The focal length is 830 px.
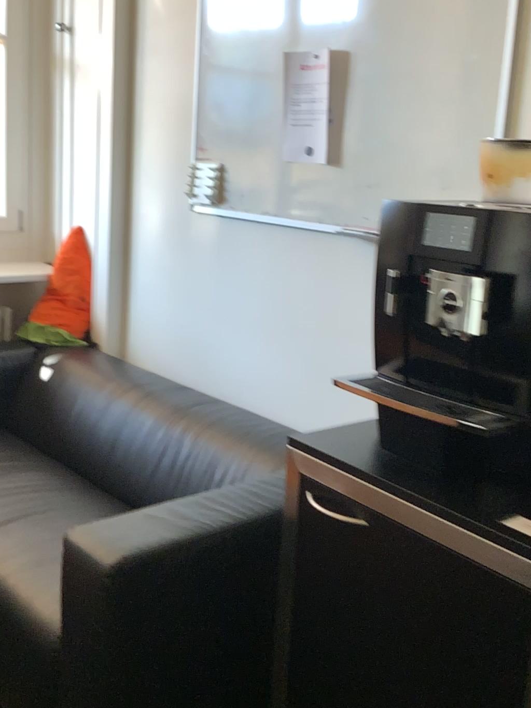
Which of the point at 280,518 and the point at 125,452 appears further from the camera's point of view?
the point at 125,452

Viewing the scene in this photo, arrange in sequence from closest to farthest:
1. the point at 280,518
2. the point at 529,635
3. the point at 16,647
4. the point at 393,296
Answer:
the point at 529,635 → the point at 393,296 → the point at 280,518 → the point at 16,647

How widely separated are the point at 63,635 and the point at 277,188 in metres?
1.32

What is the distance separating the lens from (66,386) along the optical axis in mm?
2874

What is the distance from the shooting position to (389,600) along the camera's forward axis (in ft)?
4.56

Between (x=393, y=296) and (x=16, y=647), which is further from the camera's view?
(x=16, y=647)

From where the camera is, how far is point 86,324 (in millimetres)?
3250

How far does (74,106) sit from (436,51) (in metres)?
1.91

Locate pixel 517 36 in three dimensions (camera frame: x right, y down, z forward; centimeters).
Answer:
(54, -68, 173)

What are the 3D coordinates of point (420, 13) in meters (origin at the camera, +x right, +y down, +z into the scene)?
(0.37, -0.80, 1.91)

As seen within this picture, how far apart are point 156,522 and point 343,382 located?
1.70 feet

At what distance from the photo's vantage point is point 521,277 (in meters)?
1.29

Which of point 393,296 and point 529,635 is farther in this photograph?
point 393,296

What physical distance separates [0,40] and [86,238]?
3.03 ft

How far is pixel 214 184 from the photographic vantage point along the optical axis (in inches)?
103

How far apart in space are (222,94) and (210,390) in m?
0.96

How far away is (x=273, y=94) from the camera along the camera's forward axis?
2.34m

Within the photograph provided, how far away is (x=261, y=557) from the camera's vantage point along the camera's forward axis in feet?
5.99

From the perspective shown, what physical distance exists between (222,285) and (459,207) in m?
1.35

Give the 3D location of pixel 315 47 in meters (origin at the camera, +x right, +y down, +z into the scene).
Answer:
(0.14, -0.82, 2.19)

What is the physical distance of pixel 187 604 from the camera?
1.73 meters

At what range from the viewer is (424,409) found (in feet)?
4.59

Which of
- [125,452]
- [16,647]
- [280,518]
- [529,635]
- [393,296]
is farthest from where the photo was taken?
[125,452]
